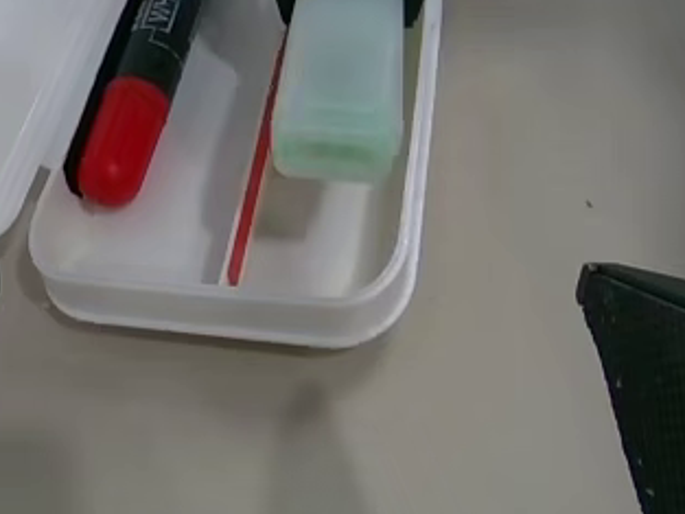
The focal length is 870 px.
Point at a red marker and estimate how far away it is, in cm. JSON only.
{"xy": [147, 53], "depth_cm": 22.8}
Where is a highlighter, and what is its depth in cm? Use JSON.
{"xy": [340, 62], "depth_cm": 18.7}
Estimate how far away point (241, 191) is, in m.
0.218
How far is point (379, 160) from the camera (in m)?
0.182
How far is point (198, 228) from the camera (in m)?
0.214
